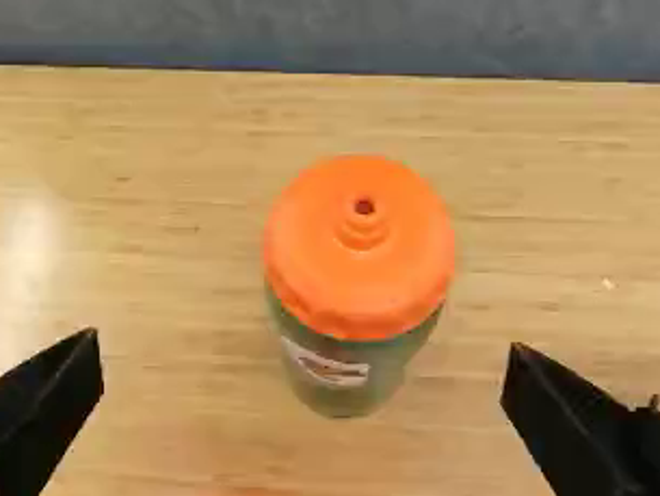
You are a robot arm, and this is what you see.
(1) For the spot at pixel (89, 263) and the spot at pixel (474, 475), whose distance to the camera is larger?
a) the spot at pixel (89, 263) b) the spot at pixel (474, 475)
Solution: a
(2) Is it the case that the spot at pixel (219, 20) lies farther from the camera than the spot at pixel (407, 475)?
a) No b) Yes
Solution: b
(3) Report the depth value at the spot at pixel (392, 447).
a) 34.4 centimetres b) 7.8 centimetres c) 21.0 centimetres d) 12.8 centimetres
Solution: a
